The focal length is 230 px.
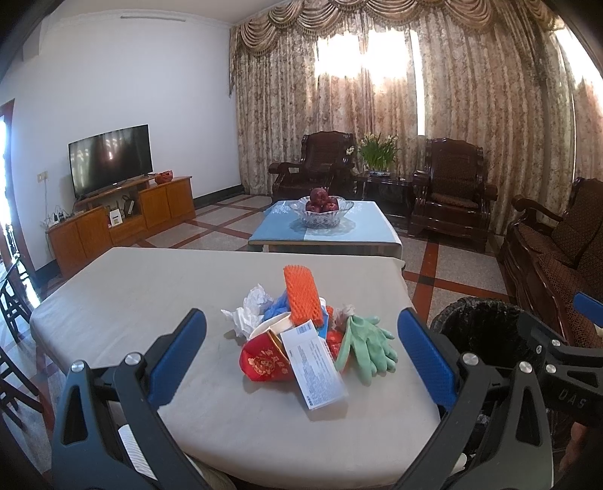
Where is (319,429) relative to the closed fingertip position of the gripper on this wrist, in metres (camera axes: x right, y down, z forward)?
(0.024, 0.222, 0.122)

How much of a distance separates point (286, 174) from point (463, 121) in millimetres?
2314

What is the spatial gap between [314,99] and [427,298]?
293.6 centimetres

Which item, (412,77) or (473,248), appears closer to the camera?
(473,248)

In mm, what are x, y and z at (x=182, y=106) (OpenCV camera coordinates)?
(-1807, -2145, 2676)

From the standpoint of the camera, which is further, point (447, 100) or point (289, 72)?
point (289, 72)

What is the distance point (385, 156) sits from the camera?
7.024 feet

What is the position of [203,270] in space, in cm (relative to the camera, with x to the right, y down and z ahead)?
(-30.9, 7.0, 67.5)

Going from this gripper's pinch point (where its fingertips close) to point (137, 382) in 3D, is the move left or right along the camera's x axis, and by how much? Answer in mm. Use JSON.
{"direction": "left", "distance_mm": 56}

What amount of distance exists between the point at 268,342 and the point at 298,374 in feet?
0.212

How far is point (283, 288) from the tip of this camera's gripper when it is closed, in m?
0.456

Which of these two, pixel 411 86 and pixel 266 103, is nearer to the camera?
pixel 411 86

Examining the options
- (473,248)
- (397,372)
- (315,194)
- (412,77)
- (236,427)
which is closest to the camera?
(236,427)

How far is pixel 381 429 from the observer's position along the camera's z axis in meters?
0.240

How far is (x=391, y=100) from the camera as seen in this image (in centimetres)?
226.9

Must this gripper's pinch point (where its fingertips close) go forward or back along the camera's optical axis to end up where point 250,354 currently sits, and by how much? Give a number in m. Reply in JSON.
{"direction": "forward", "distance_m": 0.194}

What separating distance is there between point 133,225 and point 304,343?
2813mm

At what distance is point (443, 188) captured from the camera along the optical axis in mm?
2166

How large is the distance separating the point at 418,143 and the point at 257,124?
101.33 inches

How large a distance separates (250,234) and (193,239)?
2.064 ft

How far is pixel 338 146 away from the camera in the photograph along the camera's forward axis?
8.977 ft

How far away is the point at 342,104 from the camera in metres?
2.619

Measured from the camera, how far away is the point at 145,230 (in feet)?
7.833

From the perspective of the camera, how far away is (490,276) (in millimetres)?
1346

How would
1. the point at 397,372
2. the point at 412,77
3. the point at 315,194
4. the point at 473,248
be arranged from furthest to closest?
the point at 412,77 > the point at 473,248 > the point at 315,194 > the point at 397,372

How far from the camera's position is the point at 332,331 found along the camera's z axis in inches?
15.48

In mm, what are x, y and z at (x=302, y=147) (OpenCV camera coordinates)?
(-6, -1391, 3017)
